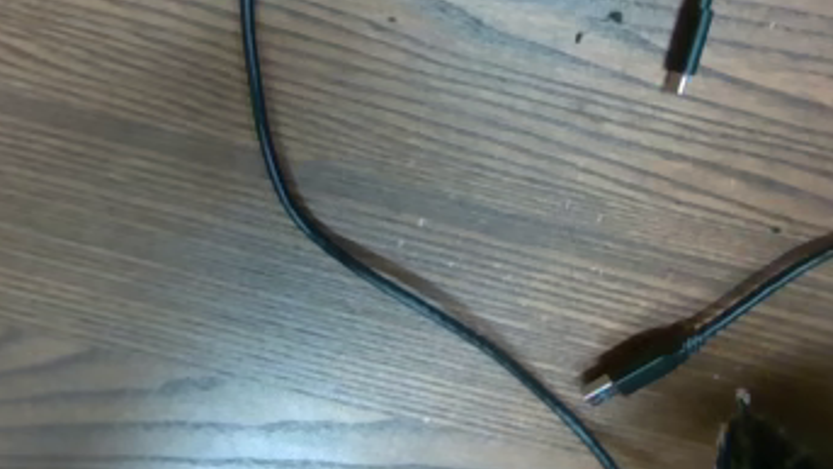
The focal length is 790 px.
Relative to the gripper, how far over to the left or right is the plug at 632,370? It's 109 mm right.
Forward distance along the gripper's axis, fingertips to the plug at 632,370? 163 mm.
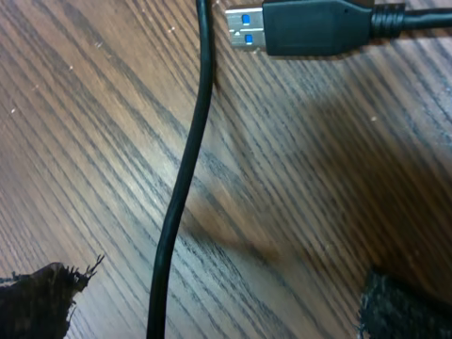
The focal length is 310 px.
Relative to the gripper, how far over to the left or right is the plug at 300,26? It's 23 mm right.
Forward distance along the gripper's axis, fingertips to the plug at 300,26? 24 mm.
